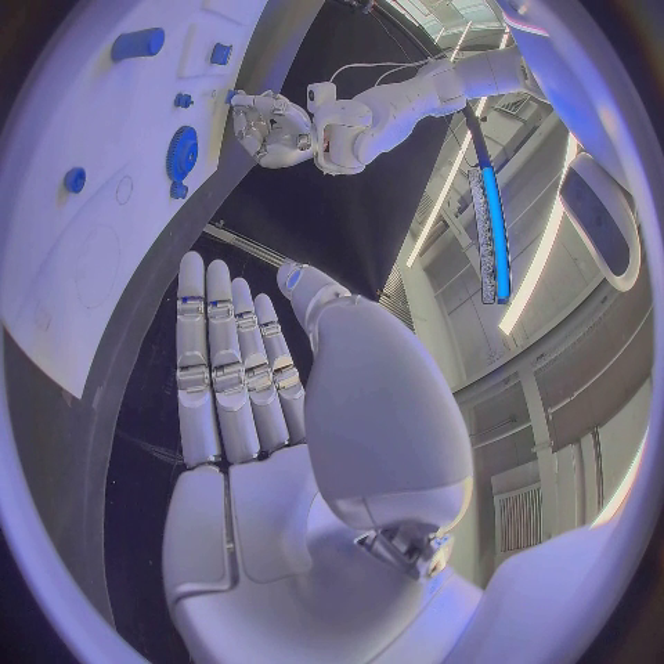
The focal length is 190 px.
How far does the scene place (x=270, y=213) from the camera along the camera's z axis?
939mm

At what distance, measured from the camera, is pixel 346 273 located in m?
1.26

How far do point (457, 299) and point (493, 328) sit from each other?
2.004 ft

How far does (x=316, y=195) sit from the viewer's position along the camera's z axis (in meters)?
0.93

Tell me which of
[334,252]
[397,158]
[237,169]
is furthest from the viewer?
[334,252]

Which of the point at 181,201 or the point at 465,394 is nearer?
the point at 181,201

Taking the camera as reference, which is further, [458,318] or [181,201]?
[458,318]

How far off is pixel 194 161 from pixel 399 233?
1.23 meters

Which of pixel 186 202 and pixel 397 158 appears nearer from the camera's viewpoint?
pixel 186 202

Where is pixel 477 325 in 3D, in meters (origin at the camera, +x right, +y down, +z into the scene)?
(1.985, -0.060, 1.957)

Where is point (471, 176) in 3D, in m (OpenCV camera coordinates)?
(0.476, -0.408, 0.419)

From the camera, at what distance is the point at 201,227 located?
0.35 m

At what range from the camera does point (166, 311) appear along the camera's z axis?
0.67 metres

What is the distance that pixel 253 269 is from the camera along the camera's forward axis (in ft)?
3.21

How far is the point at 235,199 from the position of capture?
848 millimetres

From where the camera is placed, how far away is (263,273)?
1.00 metres

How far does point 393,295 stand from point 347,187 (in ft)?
3.72

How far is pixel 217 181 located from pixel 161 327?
0.62 m

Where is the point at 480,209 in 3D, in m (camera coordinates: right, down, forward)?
(0.500, -0.315, 0.428)

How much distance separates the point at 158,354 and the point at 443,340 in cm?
269.7

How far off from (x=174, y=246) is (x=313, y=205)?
0.86 meters

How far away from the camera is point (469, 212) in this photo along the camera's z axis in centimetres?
208.4

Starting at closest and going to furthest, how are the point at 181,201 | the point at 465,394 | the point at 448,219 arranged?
1. the point at 181,201
2. the point at 465,394
3. the point at 448,219
